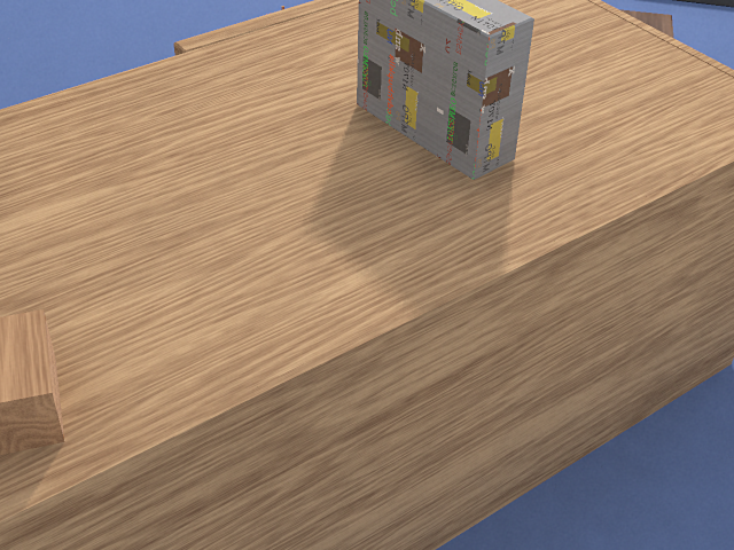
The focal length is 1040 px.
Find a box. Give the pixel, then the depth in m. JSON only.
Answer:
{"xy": [446, 76], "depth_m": 0.477}

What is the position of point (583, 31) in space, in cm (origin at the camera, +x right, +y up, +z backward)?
(12.6, 14.2, -61.0)

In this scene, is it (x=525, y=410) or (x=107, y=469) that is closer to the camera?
(x=107, y=469)

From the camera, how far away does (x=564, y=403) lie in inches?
21.58

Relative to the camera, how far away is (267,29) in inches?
23.77

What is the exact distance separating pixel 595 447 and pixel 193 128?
0.956ft

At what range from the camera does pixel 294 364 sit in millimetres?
399

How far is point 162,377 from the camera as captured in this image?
393 mm

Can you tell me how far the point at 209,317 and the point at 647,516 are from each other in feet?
0.948

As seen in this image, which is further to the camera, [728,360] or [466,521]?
[728,360]

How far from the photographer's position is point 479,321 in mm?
452

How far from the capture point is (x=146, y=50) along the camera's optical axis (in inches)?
37.33

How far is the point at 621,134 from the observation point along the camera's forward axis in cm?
52.8

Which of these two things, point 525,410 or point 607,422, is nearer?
point 525,410

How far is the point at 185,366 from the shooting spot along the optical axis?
398mm

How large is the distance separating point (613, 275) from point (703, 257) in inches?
3.05

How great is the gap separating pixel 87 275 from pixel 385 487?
6.55 inches

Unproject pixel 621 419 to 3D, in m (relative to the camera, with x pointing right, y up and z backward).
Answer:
(0.147, -0.084, -0.605)
